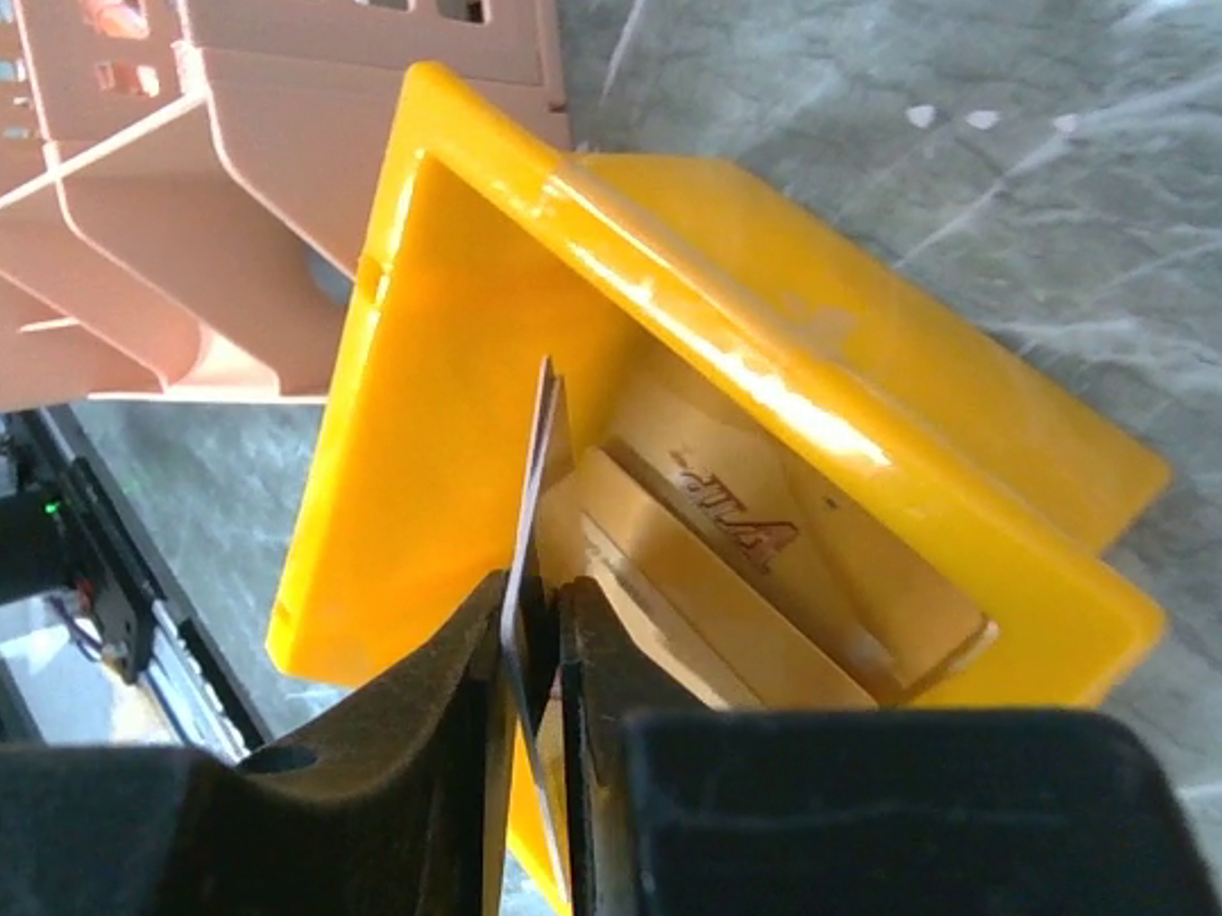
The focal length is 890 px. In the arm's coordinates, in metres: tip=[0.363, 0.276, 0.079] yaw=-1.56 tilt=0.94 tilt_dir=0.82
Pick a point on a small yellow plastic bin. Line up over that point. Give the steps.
Small yellow plastic bin: at (953, 495)
Where the gripper would land: (735, 509)
Error right in the image ≈ 0.066 m
Error up in the image ≈ 0.031 m
Image right, in the arm's axes = (cos(yaw), sin(yaw)) = (cos(-1.56), sin(-1.56)) = (0.011, -1.000)
Image up, in the arm's axes = (-sin(yaw), cos(yaw)) = (1.000, 0.011)
Move = error right * image right + error up * image up = 0.066 * (0.011, -1.000) + 0.031 * (1.000, 0.011) = (0.032, -0.066) m
Target = tip + move = (0.363, 0.276) + (0.032, -0.066) = (0.395, 0.210) m
Length of the move = sqrt(0.032^2 + (-0.066)^2) = 0.073 m
Already lined up (within 0.02 m)? 0.073 >= 0.02, so no
